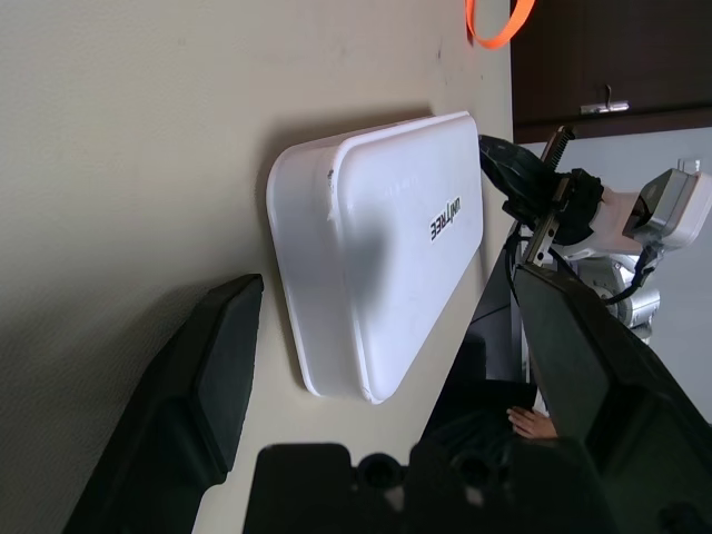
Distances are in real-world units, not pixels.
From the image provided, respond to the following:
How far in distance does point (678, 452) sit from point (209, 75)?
0.12m

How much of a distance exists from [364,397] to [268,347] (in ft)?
0.12

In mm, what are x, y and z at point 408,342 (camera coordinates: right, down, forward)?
(20, 28, 167)

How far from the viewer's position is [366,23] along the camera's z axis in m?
0.19

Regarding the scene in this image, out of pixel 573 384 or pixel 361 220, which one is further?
pixel 361 220

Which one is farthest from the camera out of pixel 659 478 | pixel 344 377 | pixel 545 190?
pixel 545 190

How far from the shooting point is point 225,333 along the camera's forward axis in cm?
9.4

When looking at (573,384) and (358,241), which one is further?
(358,241)

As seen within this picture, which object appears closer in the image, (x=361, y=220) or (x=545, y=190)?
(x=361, y=220)

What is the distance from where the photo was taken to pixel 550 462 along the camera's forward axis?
0.06m

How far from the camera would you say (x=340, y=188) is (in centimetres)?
12.3

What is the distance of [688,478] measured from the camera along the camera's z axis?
6.5 cm

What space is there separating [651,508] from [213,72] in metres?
0.12

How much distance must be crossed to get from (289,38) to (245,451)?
0.413 feet

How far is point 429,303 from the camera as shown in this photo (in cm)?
19.0

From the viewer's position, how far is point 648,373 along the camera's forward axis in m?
0.08

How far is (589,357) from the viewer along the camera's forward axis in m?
0.08

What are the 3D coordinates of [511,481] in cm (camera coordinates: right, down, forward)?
(2.2, 3.0, 6.1)

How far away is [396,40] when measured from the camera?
0.23 m

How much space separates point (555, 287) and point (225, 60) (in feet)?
0.32

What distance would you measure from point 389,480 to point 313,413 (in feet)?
0.33

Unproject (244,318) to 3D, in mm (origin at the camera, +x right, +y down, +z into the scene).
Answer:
(-27, 12, 107)

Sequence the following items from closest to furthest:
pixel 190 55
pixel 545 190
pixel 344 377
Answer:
pixel 190 55 < pixel 344 377 < pixel 545 190
